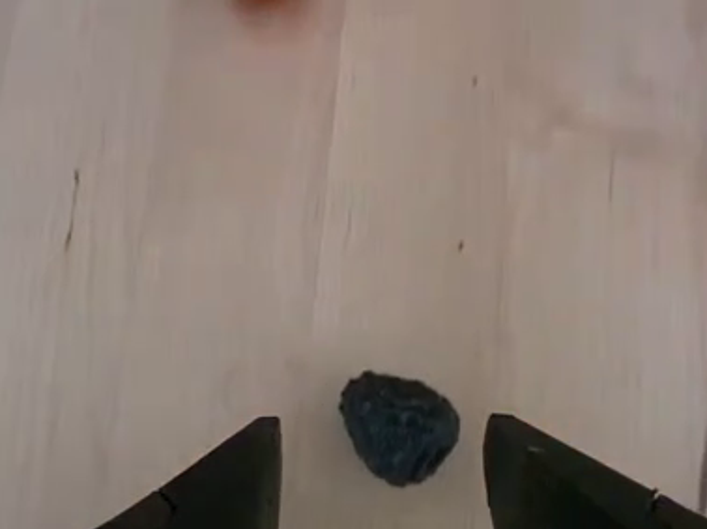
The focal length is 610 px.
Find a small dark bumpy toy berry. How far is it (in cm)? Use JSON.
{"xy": [399, 428], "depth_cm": 13.4}
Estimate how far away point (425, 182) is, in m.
0.162
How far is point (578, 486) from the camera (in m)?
0.077
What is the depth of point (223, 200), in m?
0.161
